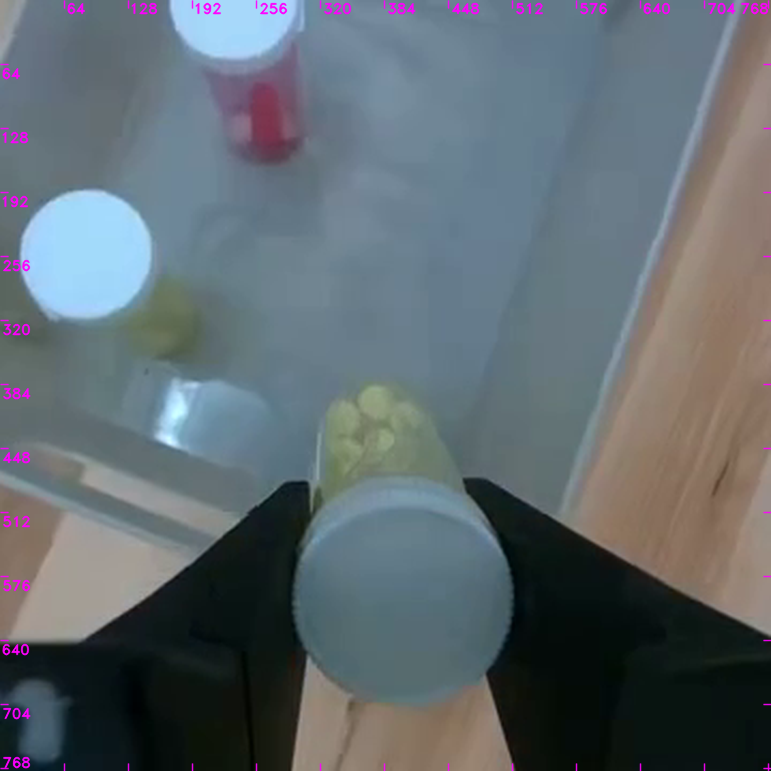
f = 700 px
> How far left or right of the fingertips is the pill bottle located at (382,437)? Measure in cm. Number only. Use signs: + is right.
-0.2
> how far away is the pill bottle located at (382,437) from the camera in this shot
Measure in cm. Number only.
10.7
